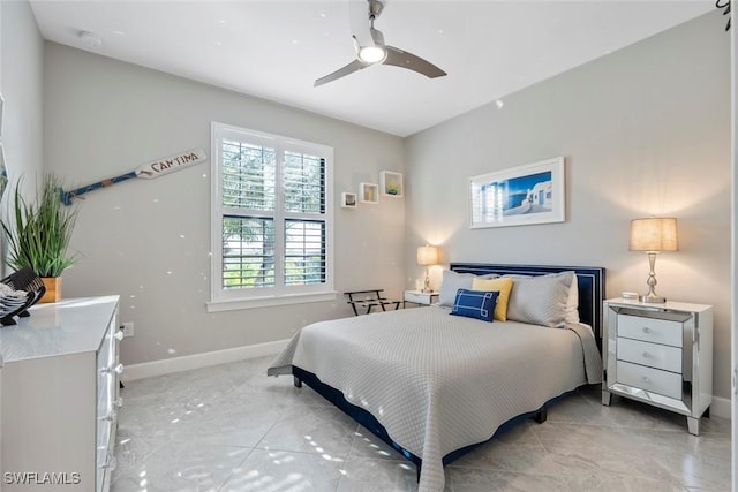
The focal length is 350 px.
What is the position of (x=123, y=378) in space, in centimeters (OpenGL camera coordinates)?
(-208, -113, -295)

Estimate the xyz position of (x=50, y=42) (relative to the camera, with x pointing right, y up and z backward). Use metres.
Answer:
(-2.47, 1.58, -2.69)

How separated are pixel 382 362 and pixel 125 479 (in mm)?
1412

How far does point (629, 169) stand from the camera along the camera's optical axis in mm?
2801

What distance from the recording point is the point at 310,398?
2.68 meters

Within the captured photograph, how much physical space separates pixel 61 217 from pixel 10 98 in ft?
3.70

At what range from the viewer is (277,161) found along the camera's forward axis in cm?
380

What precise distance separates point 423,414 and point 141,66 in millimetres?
3582

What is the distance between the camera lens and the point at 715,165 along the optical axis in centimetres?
240

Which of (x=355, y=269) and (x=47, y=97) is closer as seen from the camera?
(x=47, y=97)

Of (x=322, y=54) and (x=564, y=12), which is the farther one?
(x=322, y=54)

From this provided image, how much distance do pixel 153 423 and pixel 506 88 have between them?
4.10 m

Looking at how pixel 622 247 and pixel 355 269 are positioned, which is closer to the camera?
pixel 622 247

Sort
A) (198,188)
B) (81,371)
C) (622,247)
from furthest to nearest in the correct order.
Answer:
(198,188)
(622,247)
(81,371)

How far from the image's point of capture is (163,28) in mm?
2539

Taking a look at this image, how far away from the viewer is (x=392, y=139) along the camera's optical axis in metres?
4.85

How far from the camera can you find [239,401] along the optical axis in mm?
2613

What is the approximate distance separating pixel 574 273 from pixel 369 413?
2134 mm

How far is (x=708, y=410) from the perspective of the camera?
7.80 feet

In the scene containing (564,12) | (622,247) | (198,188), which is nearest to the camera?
(564,12)

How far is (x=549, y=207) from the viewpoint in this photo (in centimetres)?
329

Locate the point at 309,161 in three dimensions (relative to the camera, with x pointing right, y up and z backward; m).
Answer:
(-0.70, 0.99, -4.06)

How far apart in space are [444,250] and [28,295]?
3763 mm
